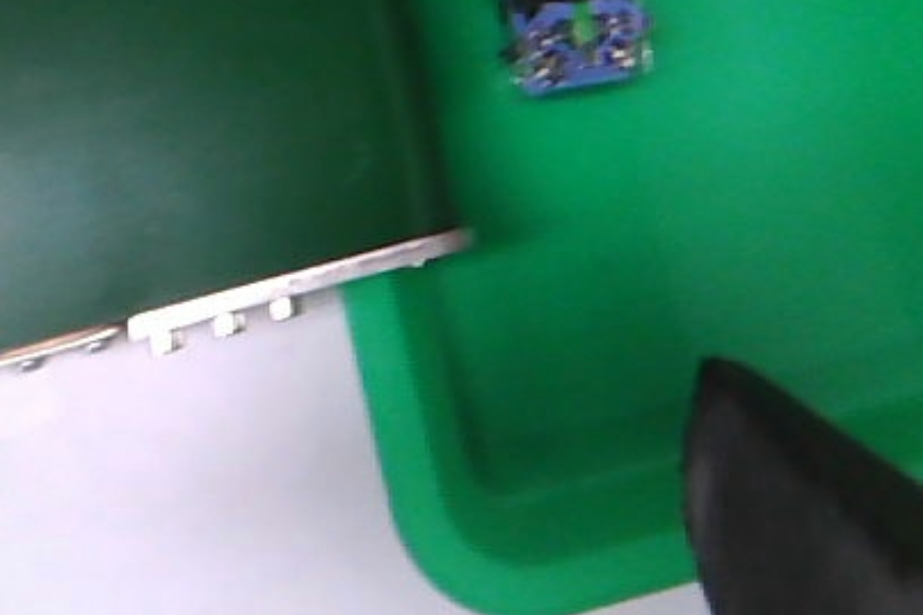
Looking at this frame, should the TCP go left to align with the green tray at (816, 202)? Reply YES or NO.
=> NO
How much further along its pointing direction must the tool tip go to reach the level of the green tray at (816, 202)?
=> 208 mm
